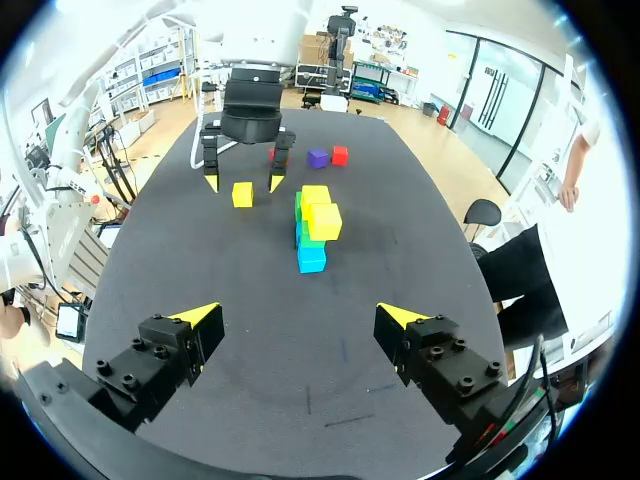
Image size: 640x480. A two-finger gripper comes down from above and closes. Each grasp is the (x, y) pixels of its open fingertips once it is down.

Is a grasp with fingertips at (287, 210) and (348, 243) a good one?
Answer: Yes

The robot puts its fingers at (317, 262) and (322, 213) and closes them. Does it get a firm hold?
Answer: No

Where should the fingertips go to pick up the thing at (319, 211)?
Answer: [[286, 220], [345, 220]]

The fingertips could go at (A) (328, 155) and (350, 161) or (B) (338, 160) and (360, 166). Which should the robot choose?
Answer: A

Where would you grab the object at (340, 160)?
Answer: [[326, 156], [352, 161]]

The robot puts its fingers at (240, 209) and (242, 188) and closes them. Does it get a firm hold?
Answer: Yes

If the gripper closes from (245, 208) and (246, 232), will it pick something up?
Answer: No

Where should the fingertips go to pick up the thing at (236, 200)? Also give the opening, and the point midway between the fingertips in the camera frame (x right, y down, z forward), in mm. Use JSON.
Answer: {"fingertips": [[221, 200], [266, 198]], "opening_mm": 78, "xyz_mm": [-104, -56, 338]}

